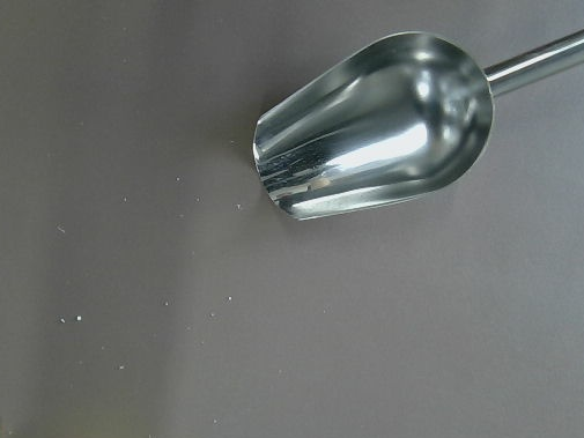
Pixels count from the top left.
Could you work out the distance between point column 224, row 151 and point column 137, row 6? Use mm.

109 mm

Distance of point column 577, row 127 relative to point column 459, row 244? Use mm.

112 mm

So how far away from us is point column 300, row 332 in this picture? Use mm.

366 mm

